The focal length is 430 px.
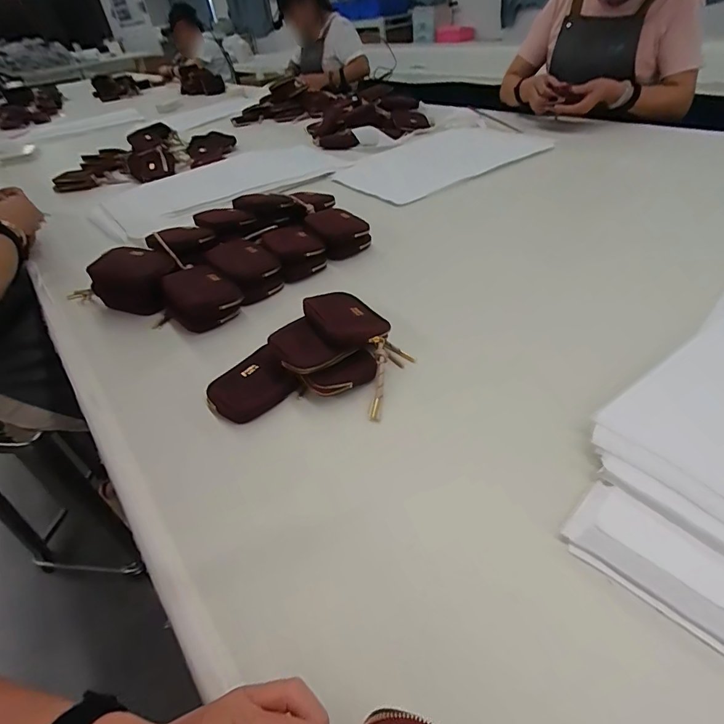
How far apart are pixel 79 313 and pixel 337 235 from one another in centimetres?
47.0

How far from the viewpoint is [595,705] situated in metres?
0.361

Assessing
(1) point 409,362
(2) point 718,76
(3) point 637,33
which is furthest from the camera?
(2) point 718,76

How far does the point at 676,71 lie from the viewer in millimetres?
1188

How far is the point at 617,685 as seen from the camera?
14.21 inches

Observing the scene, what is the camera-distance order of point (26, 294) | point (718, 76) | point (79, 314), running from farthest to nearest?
point (718, 76) → point (26, 294) → point (79, 314)

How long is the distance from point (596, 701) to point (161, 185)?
141.3 cm

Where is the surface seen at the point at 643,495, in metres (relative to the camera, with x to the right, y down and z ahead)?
(0.234, 0.111, 0.356)

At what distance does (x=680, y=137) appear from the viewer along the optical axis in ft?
3.106

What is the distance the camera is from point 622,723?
34.8 cm

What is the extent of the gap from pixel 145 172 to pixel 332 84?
126.0 cm

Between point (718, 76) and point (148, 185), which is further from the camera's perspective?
point (718, 76)

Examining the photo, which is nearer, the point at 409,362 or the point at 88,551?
the point at 409,362

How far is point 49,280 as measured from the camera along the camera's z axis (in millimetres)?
839

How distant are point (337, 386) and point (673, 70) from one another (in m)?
1.411

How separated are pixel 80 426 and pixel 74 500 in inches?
15.94

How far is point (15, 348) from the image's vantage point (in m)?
0.871

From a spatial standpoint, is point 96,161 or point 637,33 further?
point 96,161

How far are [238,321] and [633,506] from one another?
54.3 centimetres

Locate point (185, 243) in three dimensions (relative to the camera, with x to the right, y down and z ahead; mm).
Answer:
(-299, -201, 727)

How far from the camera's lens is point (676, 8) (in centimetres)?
107.8

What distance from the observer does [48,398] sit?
0.919m

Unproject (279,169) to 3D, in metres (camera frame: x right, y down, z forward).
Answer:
(-0.263, -0.610, 1.357)
